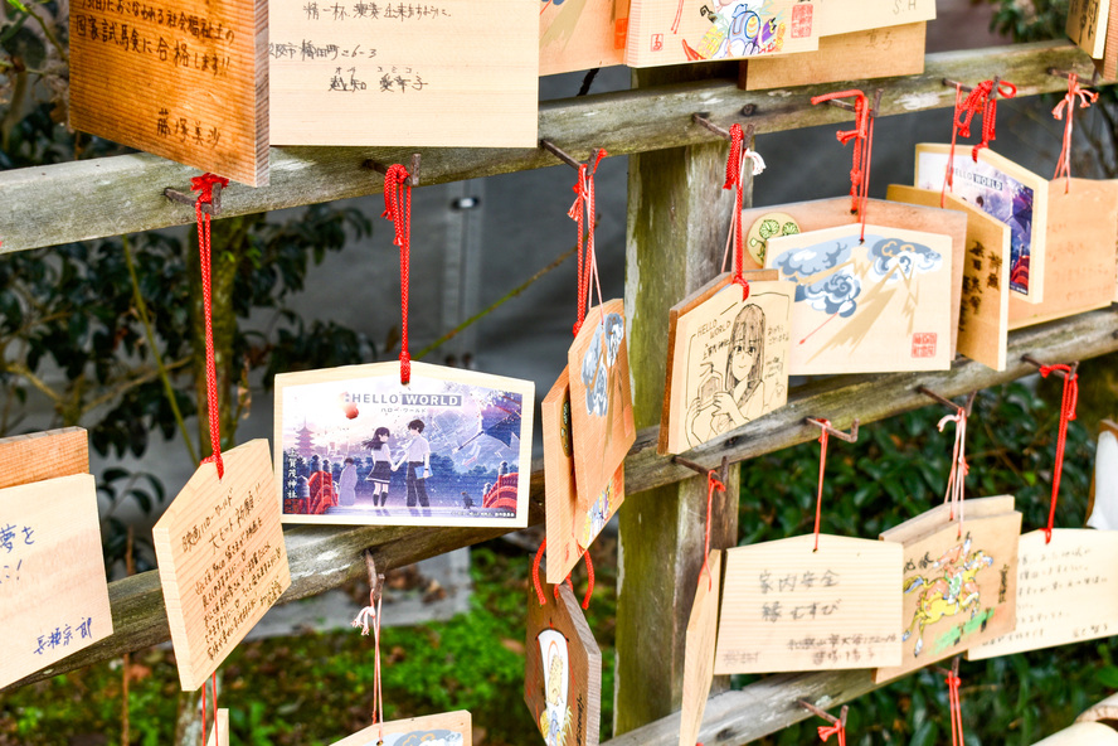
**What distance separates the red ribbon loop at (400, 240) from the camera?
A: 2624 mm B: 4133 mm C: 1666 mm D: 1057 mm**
D: 1057 mm

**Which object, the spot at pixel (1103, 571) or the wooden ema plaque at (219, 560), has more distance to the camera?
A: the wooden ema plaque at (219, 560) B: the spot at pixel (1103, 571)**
B: the spot at pixel (1103, 571)

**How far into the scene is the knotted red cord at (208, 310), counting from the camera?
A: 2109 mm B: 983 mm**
B: 983 mm

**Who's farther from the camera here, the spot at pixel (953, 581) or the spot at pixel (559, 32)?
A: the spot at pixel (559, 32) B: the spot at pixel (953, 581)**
B: the spot at pixel (953, 581)

